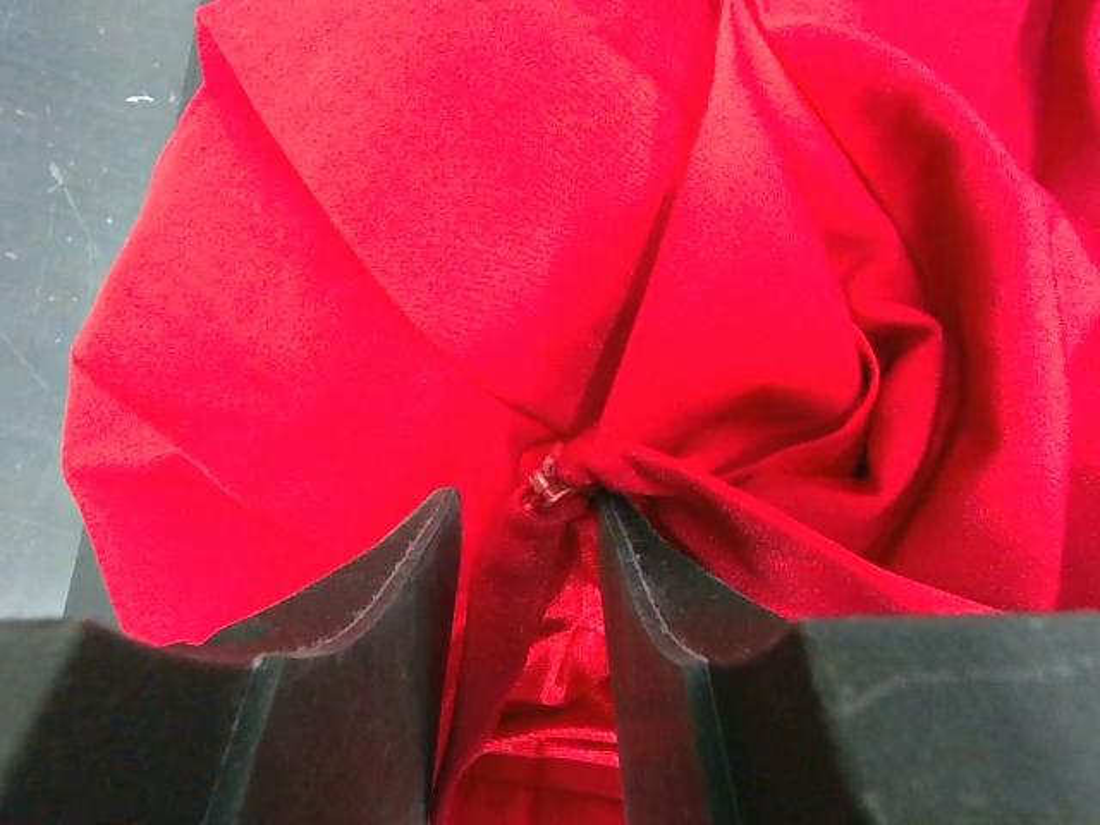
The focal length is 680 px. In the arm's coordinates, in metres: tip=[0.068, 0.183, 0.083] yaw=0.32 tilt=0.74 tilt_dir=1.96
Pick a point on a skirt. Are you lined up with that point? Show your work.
Skirt: pixel (430, 258)
Spot straight below the gripper: (527, 505)
Offset right in the picture ≈ -0.022 m
Offset up in the picture ≈ 0.054 m
Picture right, in the arm's axes = (cos(yaw), sin(yaw)) = (cos(0.32), sin(0.32)) = (0.949, 0.315)
Picture up, in the arm's axes = (-sin(yaw), cos(yaw)) = (-0.315, 0.949)
Move = offset right × picture right + offset up × picture up = -0.022 × (0.949, 0.315) + 0.054 × (-0.315, 0.949) = (-0.038, 0.044) m
New position = tip + move = (0.068, 0.183) + (-0.038, 0.044) = (0.030, 0.227) m
Length of the move = √((-0.038)² + 0.044²) = 0.058 m
Lined up (within 0.02 m)? 0.058 ≥ 0.02, so no
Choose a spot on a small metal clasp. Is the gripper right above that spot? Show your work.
Small metal clasp: pixel (550, 485)
Spot straight below the gripper: (527, 505)
Offset right in the picture ≈ 0.006 m
Offset up in the picture ≈ 0.004 m
Picture right, in the arm's axes = (cos(yaw), sin(yaw)) = (cos(0.32), sin(0.32)) = (0.949, 0.315)
Picture up, in the arm's axes = (-sin(yaw), cos(yaw)) = (-0.315, 0.949)
Move = offset right × picture right + offset up × picture up = 0.006 × (0.949, 0.315) + 0.004 × (-0.315, 0.949) = (0.004, 0.006) m
New position = tip + move = (0.068, 0.183) + (0.004, 0.006) = (0.072, 0.189) m
Length of the move = √(0.004² + 0.006²) = 0.007 m
Lined up (within 0.02 m)? 0.007 < 0.02, so yes
